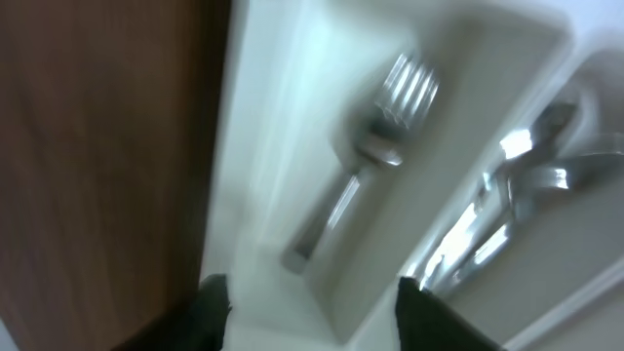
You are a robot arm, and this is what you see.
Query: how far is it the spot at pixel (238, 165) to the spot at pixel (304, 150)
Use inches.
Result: 2
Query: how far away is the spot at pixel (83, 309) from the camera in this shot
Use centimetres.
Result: 35
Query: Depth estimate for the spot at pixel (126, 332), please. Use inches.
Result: 14
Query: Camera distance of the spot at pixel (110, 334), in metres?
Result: 0.37
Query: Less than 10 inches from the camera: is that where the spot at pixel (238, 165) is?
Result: Yes.
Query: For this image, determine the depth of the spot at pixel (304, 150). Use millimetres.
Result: 201
